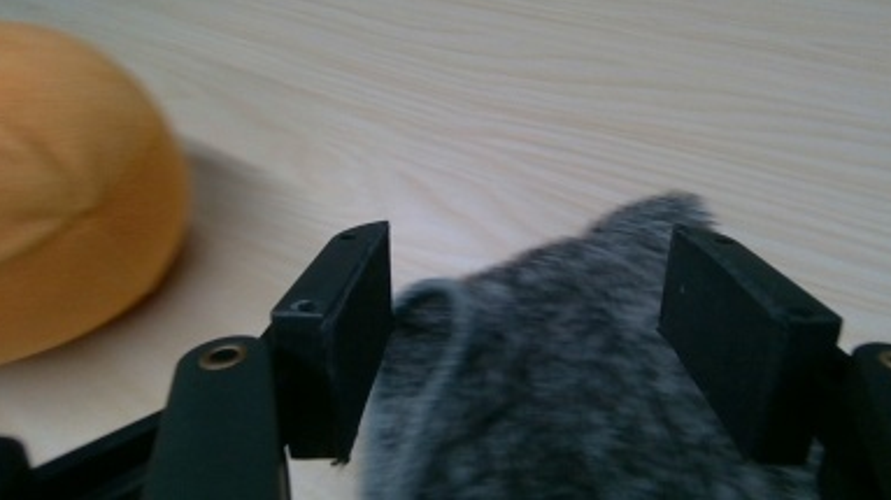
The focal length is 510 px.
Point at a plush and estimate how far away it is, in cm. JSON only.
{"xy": [87, 175], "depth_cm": 14.2}
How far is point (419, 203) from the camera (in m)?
0.21
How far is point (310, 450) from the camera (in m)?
0.07
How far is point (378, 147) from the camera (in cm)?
23.9
